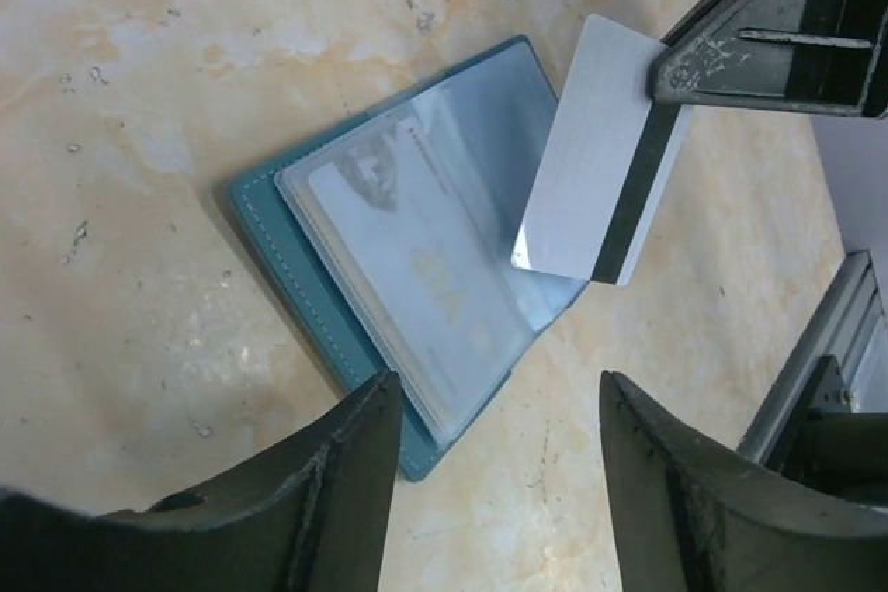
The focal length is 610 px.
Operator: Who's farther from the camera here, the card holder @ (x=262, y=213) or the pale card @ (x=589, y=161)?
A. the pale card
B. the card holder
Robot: A
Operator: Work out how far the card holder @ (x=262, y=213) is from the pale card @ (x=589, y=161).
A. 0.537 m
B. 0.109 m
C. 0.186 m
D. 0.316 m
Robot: B
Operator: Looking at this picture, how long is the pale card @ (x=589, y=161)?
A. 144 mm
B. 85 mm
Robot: B
